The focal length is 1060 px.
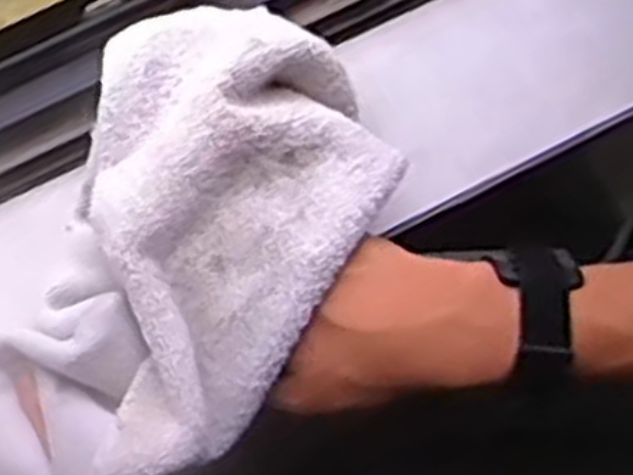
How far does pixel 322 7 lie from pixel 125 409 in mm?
257

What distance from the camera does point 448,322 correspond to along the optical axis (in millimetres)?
480

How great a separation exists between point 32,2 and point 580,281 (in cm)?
32.3

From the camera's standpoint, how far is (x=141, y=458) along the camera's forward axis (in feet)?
1.515

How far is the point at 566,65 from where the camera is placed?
64.0 cm

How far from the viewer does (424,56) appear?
60.9 centimetres

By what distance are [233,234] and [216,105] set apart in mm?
60

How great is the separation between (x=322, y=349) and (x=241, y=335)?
3.6 centimetres

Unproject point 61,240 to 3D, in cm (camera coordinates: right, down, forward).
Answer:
(-12.9, 0.2, 52.8)

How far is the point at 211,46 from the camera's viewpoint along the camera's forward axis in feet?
1.695

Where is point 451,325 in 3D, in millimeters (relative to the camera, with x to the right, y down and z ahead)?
(54, 38, 479)

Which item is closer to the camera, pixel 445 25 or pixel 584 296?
pixel 584 296

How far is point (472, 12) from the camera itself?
24.59 inches

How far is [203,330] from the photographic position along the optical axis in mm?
494

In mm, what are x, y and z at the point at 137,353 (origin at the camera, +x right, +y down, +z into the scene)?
(-83, 54, 488)

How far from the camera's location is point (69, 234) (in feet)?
1.737

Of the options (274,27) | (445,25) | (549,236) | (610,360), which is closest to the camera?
(610,360)

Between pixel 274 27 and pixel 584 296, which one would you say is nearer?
pixel 584 296

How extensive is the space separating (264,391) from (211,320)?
1.56 inches

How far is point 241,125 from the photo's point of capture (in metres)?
0.490

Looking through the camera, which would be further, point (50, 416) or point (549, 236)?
point (549, 236)

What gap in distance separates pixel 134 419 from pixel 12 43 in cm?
22.5

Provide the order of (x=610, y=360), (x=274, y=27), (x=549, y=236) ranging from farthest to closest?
(x=549, y=236)
(x=274, y=27)
(x=610, y=360)
